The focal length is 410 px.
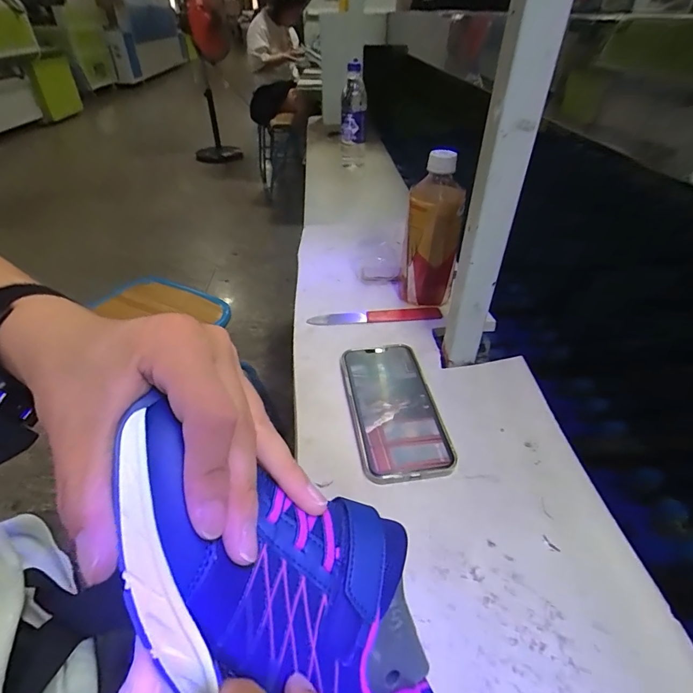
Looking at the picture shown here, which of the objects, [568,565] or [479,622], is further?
[568,565]

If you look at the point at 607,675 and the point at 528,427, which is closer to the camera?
the point at 607,675

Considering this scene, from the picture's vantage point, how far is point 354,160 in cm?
105.5

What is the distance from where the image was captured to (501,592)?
284mm

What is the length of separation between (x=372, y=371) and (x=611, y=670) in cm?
28.4

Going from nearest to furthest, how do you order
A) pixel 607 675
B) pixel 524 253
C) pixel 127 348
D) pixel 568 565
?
pixel 127 348 → pixel 607 675 → pixel 568 565 → pixel 524 253

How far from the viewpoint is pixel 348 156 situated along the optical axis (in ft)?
3.441

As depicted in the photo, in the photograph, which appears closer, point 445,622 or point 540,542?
point 445,622

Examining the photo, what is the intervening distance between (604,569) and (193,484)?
300 millimetres

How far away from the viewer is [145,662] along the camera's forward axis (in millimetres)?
160

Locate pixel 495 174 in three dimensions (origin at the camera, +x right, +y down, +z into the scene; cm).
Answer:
(12.1, -14.0, 33.2)

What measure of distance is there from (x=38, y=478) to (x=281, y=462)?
379mm

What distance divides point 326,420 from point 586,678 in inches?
10.07

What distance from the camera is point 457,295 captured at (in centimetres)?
41.8

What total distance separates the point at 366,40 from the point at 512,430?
147.8 cm

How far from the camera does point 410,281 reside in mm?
518

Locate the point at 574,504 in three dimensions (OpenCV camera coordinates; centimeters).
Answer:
(18.7, 13.0, 33.6)

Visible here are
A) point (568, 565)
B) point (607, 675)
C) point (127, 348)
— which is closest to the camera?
point (127, 348)

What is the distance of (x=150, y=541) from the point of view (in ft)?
0.519

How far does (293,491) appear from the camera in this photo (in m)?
0.203

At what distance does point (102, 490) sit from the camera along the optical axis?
15.6cm

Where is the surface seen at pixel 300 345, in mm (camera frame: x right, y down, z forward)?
(-54, -2, 481)

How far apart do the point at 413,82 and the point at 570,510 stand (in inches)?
40.52
